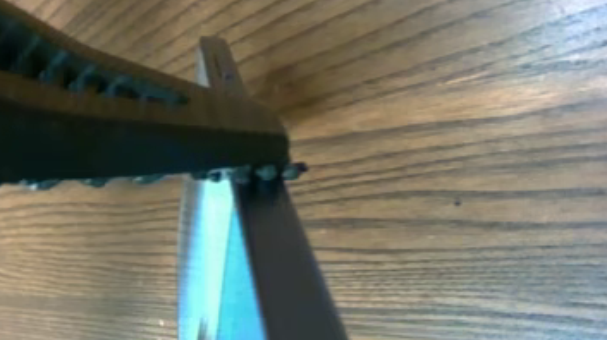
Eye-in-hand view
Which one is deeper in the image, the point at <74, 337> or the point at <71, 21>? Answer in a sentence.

The point at <74, 337> is further away.

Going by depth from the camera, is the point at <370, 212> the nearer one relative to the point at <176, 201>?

yes

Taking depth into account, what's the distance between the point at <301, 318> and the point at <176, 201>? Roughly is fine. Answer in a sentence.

I'd say 199 millimetres.

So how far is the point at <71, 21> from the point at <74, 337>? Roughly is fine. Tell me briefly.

Somewhere around 186 millimetres.

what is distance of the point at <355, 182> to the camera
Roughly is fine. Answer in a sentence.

That's 205 millimetres.

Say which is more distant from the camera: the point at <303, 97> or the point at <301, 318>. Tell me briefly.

the point at <303, 97>

